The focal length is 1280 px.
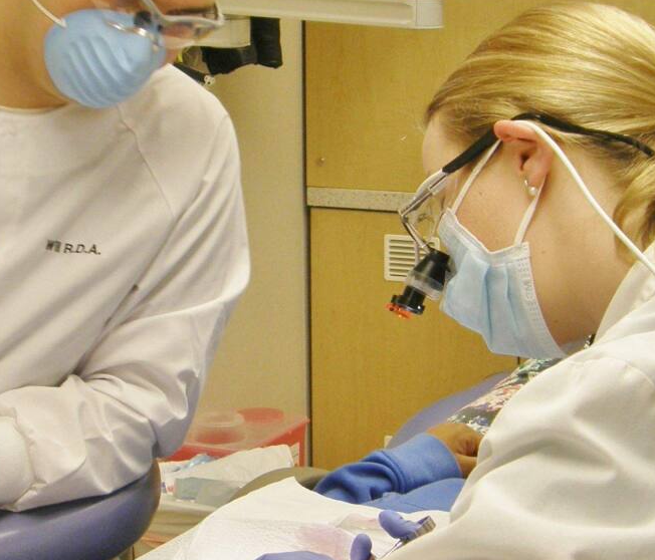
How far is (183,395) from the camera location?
5.85ft

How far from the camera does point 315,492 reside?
2153 mm

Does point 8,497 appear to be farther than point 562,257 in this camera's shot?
Yes

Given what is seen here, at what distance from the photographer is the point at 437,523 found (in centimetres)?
177

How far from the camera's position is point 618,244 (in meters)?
1.24

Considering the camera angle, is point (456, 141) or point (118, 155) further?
point (118, 155)

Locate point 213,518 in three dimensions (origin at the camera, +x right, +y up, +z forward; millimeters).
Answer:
(-172, -360, 1933)

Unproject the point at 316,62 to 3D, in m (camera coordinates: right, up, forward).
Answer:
(-0.03, 0.63, 3.66)

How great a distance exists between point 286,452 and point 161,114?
1.21m

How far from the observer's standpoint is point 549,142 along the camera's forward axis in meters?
1.26

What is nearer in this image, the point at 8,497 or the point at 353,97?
the point at 8,497

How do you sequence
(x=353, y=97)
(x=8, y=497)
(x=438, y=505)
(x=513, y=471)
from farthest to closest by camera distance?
(x=353, y=97) > (x=438, y=505) > (x=8, y=497) > (x=513, y=471)

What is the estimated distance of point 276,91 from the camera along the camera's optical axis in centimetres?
362

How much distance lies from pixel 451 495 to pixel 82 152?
2.73 feet

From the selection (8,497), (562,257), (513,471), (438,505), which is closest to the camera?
(513,471)

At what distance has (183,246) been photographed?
1.82m

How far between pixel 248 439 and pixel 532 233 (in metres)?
2.14

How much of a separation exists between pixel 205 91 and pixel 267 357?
1887 millimetres

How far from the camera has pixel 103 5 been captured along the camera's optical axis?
1643 millimetres

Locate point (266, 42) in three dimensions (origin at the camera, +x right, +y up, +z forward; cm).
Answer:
(-15, 59, 314)

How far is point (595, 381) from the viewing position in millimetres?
1025

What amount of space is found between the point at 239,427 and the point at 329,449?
1.99ft

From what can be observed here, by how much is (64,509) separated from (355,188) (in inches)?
86.5
